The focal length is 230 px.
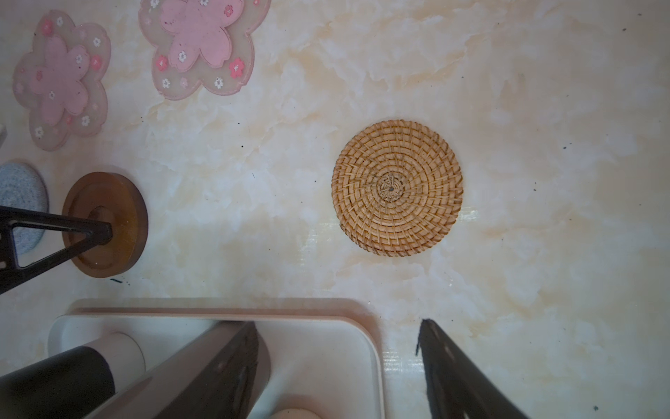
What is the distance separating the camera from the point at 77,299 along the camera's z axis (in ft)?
0.91

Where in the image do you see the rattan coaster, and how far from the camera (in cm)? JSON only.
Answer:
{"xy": [397, 186], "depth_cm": 19.8}

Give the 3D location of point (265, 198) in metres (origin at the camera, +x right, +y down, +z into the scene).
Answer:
(-0.070, -0.002, 0.226)

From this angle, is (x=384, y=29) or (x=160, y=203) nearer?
(x=384, y=29)

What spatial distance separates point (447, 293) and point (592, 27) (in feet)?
0.71

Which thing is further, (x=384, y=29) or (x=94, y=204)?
(x=94, y=204)

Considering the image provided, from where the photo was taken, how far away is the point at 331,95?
213 mm

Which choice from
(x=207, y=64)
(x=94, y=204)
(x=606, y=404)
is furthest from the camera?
(x=94, y=204)

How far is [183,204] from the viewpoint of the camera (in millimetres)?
246

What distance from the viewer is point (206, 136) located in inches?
9.47

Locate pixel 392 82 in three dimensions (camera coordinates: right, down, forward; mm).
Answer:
(47, -95, 203)

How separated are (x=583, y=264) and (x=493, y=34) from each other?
0.18 metres

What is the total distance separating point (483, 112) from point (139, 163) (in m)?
0.34

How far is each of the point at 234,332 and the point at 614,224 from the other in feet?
1.02

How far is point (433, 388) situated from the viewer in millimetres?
82

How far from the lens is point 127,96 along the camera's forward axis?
26.2 cm

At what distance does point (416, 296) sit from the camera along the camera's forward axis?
0.20m

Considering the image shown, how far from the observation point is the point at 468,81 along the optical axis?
19.0 cm
